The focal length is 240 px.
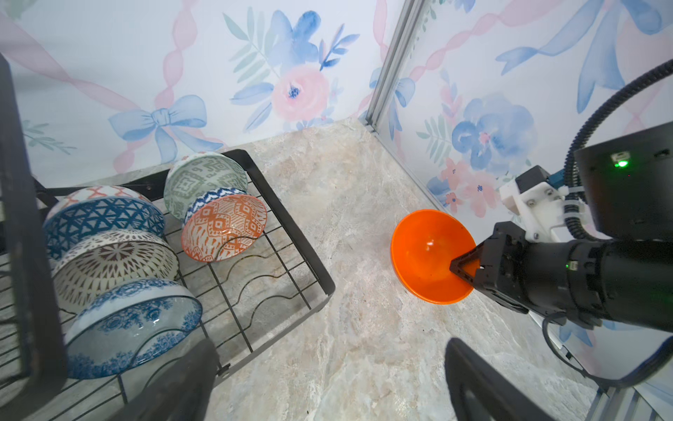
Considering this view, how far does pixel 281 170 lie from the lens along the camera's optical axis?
498 millimetres

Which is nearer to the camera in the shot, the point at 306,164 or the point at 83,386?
the point at 83,386

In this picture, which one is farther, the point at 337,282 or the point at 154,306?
the point at 337,282

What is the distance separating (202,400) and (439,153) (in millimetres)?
612

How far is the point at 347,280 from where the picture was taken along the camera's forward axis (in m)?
0.401

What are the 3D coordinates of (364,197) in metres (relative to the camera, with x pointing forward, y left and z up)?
(0.507, -0.070, 0.038)

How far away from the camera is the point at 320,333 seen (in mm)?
351

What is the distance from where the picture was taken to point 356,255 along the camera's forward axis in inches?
16.94

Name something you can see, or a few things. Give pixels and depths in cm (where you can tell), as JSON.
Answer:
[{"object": "marbled tabletop", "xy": [364, 346], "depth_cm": 35.3}, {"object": "black wire dish rack", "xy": [315, 263]}]

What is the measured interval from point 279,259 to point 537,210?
33.1 cm

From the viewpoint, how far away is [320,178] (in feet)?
1.674

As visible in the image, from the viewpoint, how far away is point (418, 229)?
0.327 meters

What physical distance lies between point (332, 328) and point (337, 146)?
0.384 metres

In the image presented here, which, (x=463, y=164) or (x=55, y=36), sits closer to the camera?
(x=55, y=36)

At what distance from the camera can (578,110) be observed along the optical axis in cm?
35.5

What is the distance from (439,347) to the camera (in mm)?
375

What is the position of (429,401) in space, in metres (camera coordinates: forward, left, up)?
(0.333, -0.139, -0.245)

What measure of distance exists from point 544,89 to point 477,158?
14.6 centimetres
